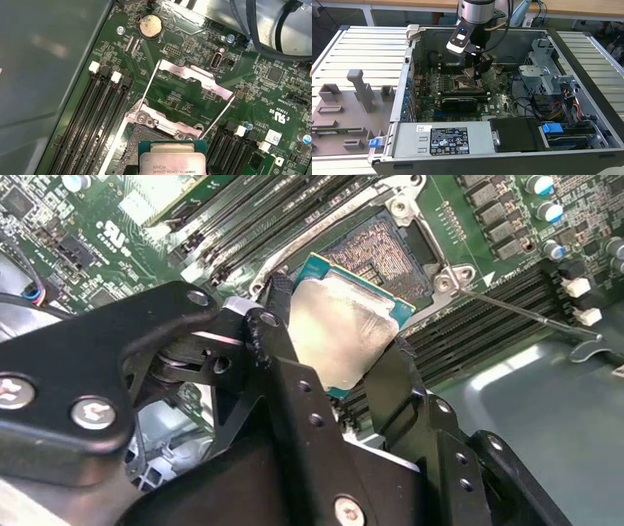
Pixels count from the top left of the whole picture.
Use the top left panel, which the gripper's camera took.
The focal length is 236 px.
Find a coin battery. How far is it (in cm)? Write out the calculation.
Position in the image: (150, 26)
Endpoints: (149, 14), (149, 39)
Size in pixels = 39 - 14 = 25 px
Physical size ≈ 2.2 cm
Depth = focal length × physical size / size in pixels = 236 × 2.2 / 25 = 20.8 cm
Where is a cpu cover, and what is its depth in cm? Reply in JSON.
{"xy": [194, 74], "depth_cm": 21.3}
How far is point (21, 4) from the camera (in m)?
0.102
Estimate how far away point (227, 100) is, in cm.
21.2
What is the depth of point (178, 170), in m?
0.150
